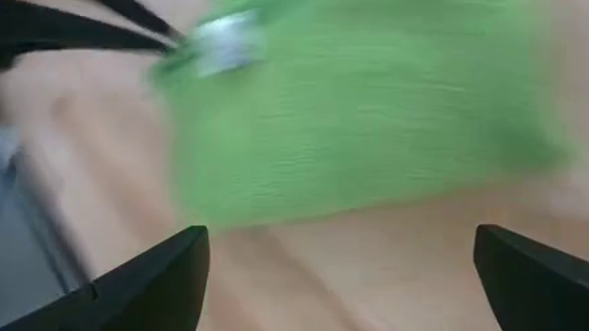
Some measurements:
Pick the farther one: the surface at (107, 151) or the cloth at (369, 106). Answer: The surface at (107, 151) is the farther one.
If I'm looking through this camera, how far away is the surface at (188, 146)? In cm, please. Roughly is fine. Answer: 23 cm from the camera.
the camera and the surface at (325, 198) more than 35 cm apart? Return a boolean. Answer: false
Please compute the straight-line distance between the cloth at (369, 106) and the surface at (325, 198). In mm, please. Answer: That's roughly 40 mm.
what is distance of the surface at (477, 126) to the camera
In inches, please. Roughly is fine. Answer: 5 in or so.
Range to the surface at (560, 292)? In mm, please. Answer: Roughly 75 mm from the viewpoint.
